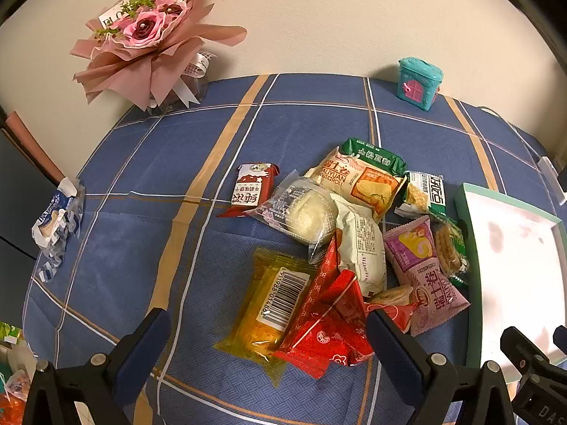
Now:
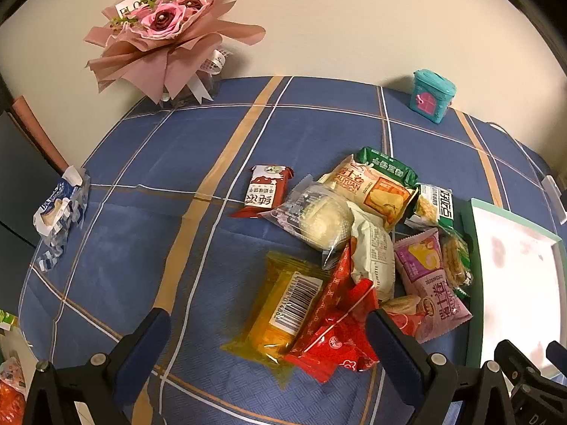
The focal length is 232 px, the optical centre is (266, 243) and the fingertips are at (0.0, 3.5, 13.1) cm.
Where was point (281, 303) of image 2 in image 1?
[268, 299]
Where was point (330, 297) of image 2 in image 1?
[317, 291]
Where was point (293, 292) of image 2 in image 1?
[279, 288]
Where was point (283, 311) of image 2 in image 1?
[270, 308]
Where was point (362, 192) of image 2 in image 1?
[348, 183]
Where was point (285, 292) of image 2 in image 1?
[271, 288]
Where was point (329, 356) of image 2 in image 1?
[320, 351]
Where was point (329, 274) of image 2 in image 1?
[316, 268]
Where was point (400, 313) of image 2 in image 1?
[391, 304]
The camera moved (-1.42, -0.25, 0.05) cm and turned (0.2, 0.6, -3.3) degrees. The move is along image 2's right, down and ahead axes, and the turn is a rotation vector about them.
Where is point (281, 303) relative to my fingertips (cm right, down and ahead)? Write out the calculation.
In image 1: (268, 299)
Lens distortion: small
Without the rotation = (268, 299) rotated by (-0.2, -0.6, 3.3) degrees = (262, 300)
Shift in x = 262 - 281 = -19 px
Pixels from centre = 262 - 266 = -4 px
Depth = (focal length · move right - pixels from centre · move ahead) / shift = (232 · (-1.42) - (-4) · 0.05) / (-19) = (-329.44 - (-0.2)) / (-19) = -329.24 / (-19) = 17.3 cm
Right of the camera = (x - centre x) · depth / focal length = (281 - 266) · 17.3 / 232 = 1.1 cm
Down from the camera = (y - centre y) · depth / focal length = (303 - 243) · 17.3 / 232 = 4.5 cm
Offset = (right, down, depth) - fingertips = (1.1, 4.5, 17.3) - (0.0, 3.5, 13.1) = (1.1, 1.0, 4.2) cm
If I closed now, would that point be between the fingertips? no
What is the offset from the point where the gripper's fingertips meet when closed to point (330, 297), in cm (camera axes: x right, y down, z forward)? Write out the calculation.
In image 1: (317, 291)
Lens distortion: too large to triangulate
Depth by eye ≈ 16.8 cm
Right of the camera ≈ 4.8 cm
Down from the camera ≈ 4.1 cm
Offset = (right, down, depth) - fingertips = (4.8, 4.1, 16.8) - (0.0, 3.5, 13.1) = (4.8, 0.6, 3.7) cm
If I closed now, would that point be between the fingertips? no
